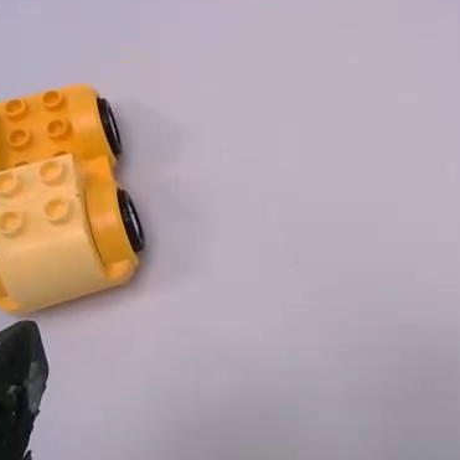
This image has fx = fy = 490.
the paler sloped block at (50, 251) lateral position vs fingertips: 8cm left
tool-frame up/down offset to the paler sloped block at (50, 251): 3cm down
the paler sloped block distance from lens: 17cm
